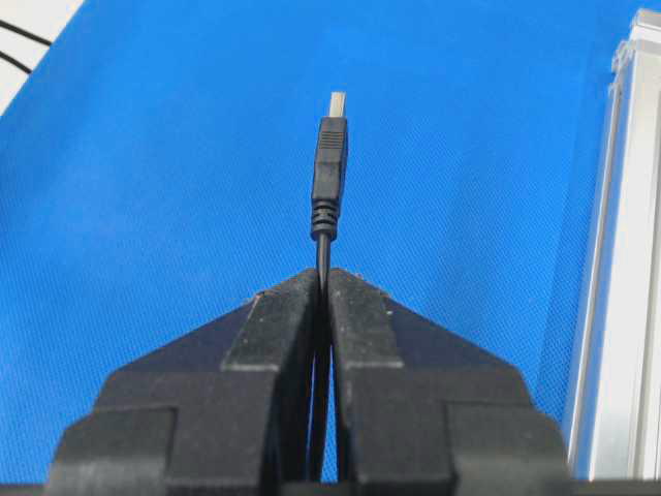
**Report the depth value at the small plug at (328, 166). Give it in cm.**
14.7 cm.

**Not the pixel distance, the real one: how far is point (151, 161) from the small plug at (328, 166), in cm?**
roughly 13.3 cm

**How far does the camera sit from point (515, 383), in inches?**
3.4 in from the camera.

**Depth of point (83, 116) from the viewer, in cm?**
Close to 27.0 cm.

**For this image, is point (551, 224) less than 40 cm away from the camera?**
Yes.

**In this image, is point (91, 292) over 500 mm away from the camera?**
No.

